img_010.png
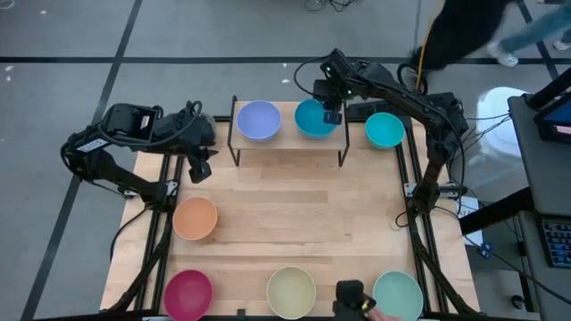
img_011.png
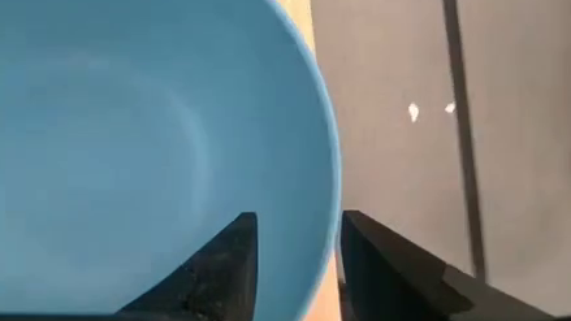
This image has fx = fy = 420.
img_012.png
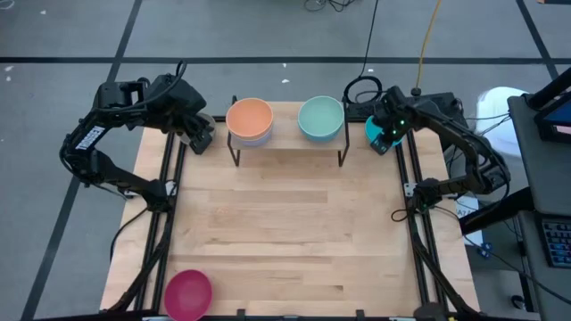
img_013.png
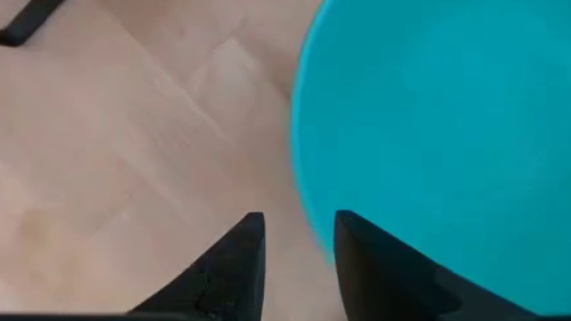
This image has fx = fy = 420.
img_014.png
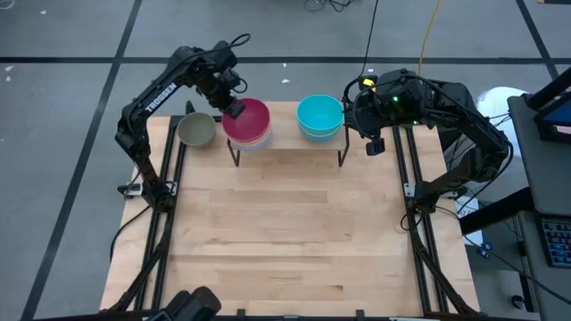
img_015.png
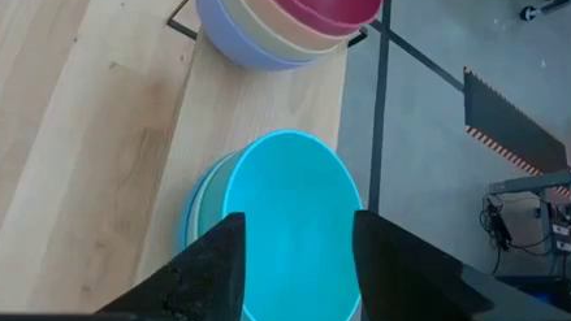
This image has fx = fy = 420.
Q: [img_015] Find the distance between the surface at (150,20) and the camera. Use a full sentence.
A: The range from the camera to the surface at (150,20) is 0.55 metres.
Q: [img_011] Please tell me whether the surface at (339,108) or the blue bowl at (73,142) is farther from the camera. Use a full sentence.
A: Checking the surface at (339,108) against the blue bowl at (73,142), the farther from the camera turns out to be the surface at (339,108).
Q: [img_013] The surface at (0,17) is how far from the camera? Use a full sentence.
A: As far as I can tell, the surface at (0,17) is 0.19 metres from the camera.
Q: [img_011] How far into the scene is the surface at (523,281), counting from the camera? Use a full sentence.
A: The surface at (523,281) lies at roughly 1.67 metres from the camera.
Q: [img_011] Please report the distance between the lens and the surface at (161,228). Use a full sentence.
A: The z-distance from the camera to the surface at (161,228) is 0.18 metres.
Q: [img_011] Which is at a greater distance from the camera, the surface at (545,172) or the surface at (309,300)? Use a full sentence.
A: Of the two, the surface at (545,172) and the surface at (309,300), the farther is the surface at (545,172).
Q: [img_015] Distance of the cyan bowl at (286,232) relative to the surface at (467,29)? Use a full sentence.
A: The direct distance between the surface at (467,29) and the cyan bowl at (286,232) works out to 3.10 metres.
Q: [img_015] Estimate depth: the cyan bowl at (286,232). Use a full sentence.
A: The picture puts the cyan bowl at (286,232) at a depth of 0.39 metres.
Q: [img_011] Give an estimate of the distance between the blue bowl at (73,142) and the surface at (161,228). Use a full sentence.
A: From the blue bowl at (73,142) to the surface at (161,228) it is 0.05 metres.
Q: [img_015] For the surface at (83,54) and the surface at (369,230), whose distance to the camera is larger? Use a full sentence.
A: Measured from the camera, the farther of the surface at (83,54) and the surface at (369,230) is the surface at (83,54).
